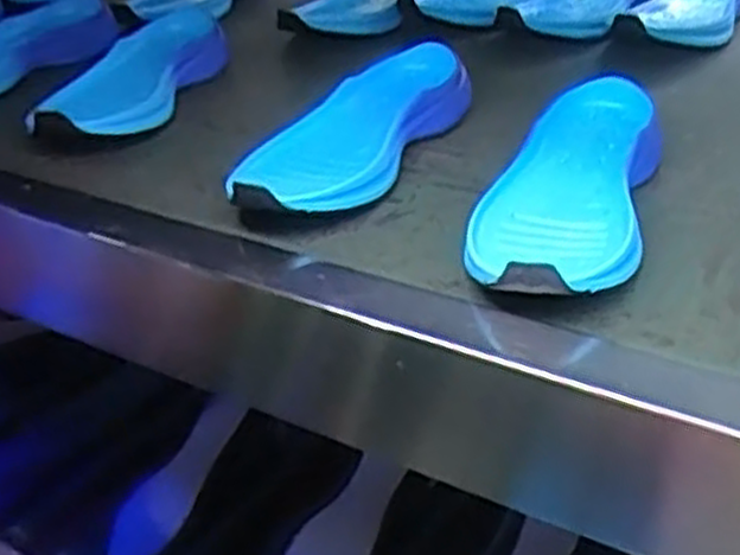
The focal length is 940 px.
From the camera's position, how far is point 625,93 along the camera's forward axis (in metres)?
0.641

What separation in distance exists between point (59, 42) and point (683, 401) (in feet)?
2.638

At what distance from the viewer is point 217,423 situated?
111.5cm

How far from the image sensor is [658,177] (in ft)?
2.048

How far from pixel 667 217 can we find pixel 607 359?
15.5 cm

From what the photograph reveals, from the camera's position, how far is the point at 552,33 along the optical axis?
88.9cm

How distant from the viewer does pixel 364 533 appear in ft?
3.163

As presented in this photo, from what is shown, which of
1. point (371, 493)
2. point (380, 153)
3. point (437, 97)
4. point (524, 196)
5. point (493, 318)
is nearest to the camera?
point (493, 318)

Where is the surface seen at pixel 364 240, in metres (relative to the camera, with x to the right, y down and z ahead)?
(-0.003, -0.023, 0.593)

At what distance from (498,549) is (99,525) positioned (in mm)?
458

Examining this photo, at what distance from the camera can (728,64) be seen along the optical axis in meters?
0.818

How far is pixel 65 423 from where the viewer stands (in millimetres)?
1280

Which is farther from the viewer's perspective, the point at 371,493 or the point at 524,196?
the point at 371,493

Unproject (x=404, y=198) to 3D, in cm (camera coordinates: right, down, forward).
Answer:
(2.4, -5.3, 63.9)

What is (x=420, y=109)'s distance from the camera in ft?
2.279

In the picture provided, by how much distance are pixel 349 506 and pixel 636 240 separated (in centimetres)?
56.8

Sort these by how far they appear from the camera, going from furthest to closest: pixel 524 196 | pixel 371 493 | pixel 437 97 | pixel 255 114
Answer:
pixel 371 493 > pixel 255 114 > pixel 437 97 > pixel 524 196

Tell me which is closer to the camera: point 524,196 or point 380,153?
point 524,196

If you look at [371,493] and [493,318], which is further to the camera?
[371,493]

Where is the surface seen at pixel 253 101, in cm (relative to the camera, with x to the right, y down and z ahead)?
(-10.5, -16.0, 87.1)

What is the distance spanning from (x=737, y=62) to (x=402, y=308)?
0.492 metres

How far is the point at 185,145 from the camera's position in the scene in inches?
30.94

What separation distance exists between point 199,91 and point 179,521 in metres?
0.469
